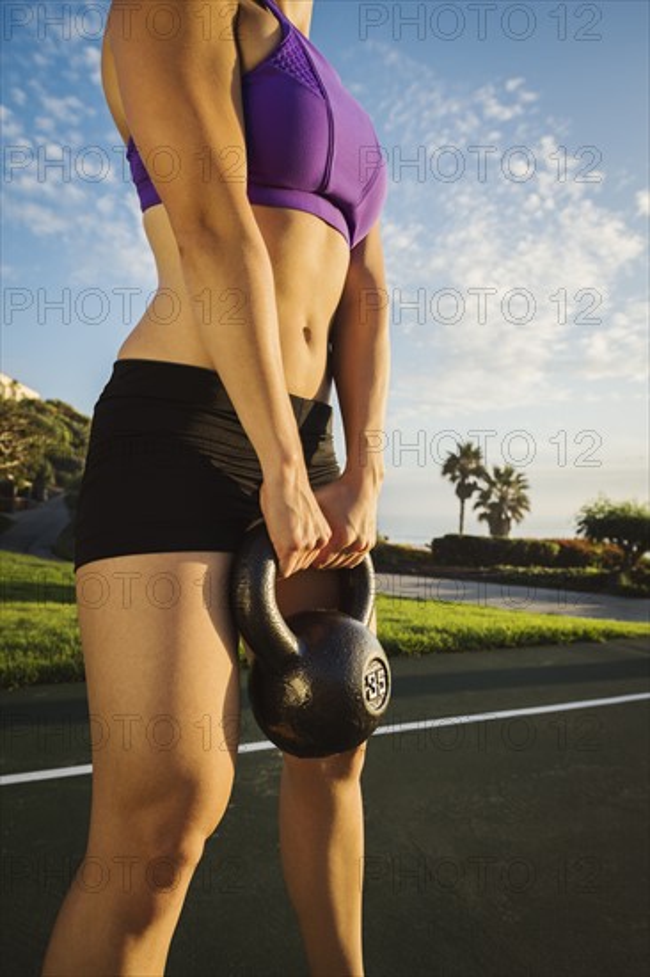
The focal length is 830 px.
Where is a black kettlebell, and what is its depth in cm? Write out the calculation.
Pixel: (309, 656)
Endpoints: (253, 524), (348, 748)
Apparent size = sqrt((348 - 253)^2 + (748 - 524)^2) = 243 px
Actual size: about 26.6 cm
Depth = focal length * actual size / apparent size = 830 * 26.6 / 243 = 90.9 cm
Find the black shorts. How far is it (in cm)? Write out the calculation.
Pixel: (178, 462)
Endpoints: (79, 494), (331, 413)
Apparent size = sqrt((331 - 79)^2 + (494 - 413)^2) = 265 px
Actual size: about 28.9 cm
Depth = focal length * actual size / apparent size = 830 * 28.9 / 265 = 90.5 cm
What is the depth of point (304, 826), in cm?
103.7
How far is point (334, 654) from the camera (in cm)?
91.4
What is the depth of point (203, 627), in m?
0.859
